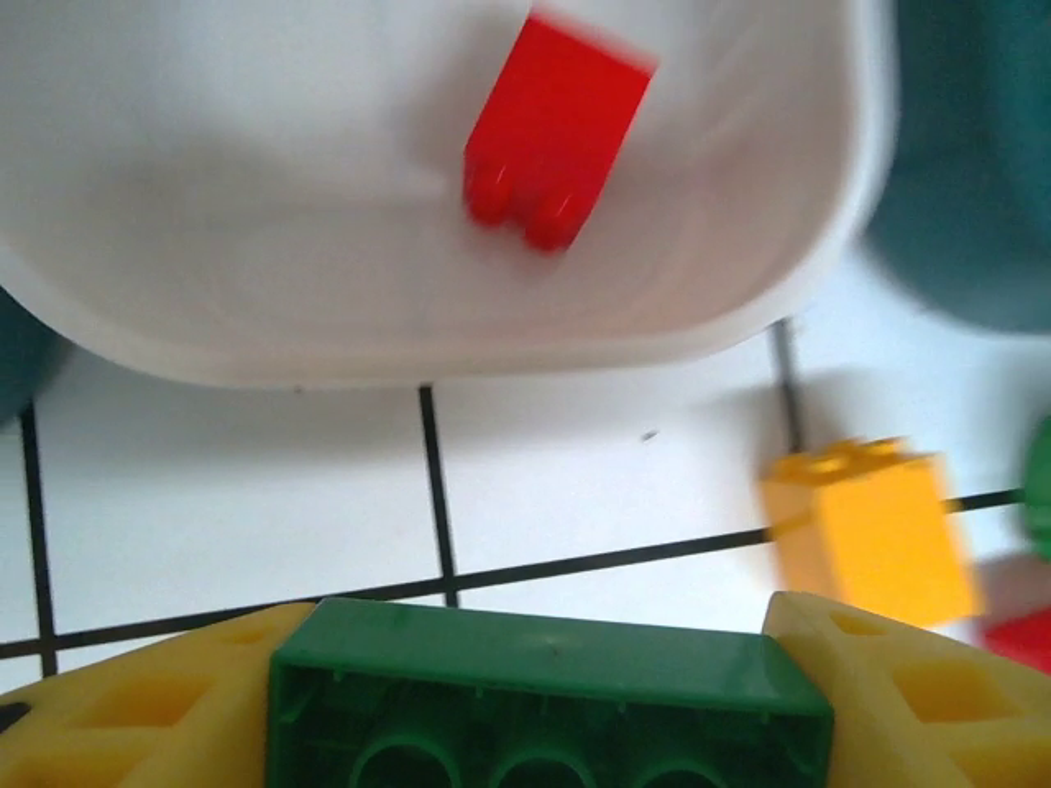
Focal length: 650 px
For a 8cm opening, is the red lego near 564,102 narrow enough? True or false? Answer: True
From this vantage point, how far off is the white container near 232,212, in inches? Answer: 6.6in
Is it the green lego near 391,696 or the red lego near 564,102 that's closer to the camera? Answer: The green lego
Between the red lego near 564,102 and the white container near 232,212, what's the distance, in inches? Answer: 3.5in
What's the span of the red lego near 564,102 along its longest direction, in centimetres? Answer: 4.4cm
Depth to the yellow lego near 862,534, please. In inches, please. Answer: 5.8in
